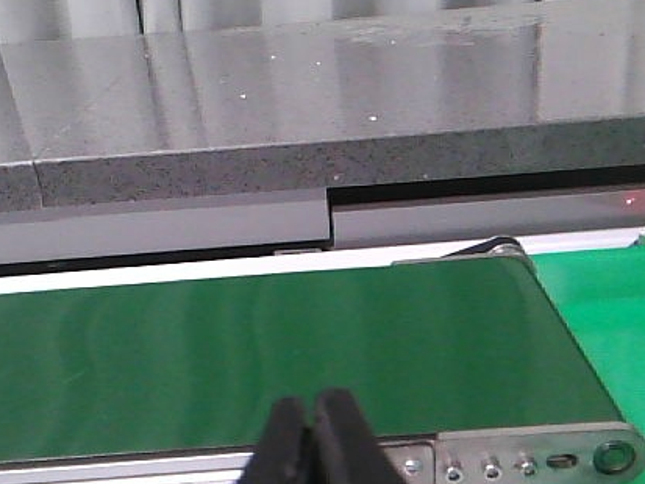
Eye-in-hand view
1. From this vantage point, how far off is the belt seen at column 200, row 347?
0.370 m
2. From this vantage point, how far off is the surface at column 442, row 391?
0.325 m
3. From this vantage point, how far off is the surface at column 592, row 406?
0.308 m
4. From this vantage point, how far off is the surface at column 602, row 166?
0.594 m
